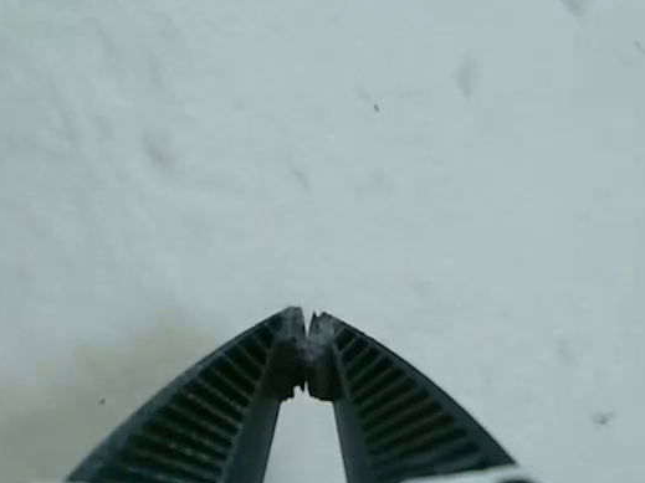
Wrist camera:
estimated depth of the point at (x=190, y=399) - 103 millimeters.
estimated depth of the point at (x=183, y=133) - 221 millimeters.
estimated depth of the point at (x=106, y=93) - 220 millimeters.
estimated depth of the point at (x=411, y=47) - 249 millimeters.
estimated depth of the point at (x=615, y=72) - 265 millimeters.
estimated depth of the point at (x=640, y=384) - 234 millimeters.
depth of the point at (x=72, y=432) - 191 millimeters.
